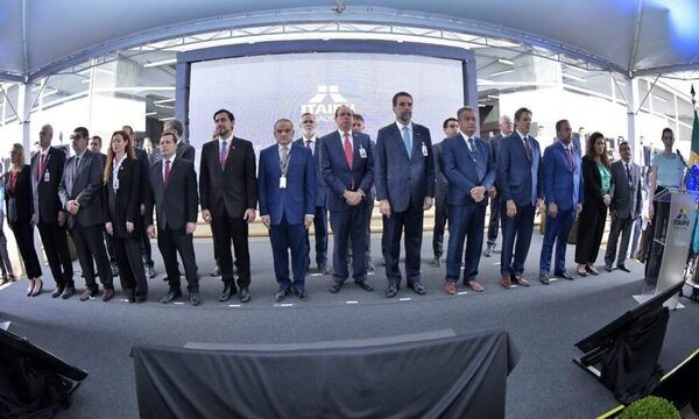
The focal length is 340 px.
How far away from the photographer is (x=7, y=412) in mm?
1411

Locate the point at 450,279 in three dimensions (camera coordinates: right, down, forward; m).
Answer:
(0.76, 0.53, 2.58)

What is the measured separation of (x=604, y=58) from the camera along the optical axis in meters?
3.88

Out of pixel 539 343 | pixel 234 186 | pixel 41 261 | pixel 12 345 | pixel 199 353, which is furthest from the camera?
pixel 41 261

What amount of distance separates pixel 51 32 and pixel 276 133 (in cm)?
283

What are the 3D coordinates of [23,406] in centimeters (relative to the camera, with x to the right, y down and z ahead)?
(-136, 82, 143)

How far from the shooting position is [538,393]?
1.48 m

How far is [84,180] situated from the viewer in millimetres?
2689

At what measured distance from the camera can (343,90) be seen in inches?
219

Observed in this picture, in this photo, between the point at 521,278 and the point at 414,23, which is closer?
the point at 521,278

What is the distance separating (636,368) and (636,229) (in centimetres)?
302

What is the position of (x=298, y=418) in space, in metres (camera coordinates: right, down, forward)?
(-0.17, 0.71, 1.17)

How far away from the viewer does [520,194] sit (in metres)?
2.78

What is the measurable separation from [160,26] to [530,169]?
4.01 metres

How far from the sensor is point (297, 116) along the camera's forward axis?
553 centimetres

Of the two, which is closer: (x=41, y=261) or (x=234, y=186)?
(x=234, y=186)

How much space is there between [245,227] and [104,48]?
2.95 metres

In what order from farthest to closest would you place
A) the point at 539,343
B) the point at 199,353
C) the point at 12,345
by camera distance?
the point at 539,343
the point at 12,345
the point at 199,353

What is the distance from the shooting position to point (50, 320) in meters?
2.33

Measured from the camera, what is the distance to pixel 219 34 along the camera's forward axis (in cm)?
627

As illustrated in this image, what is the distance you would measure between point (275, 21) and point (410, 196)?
2.66 m

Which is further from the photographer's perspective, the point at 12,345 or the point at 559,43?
the point at 559,43

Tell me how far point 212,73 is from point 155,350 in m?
5.37
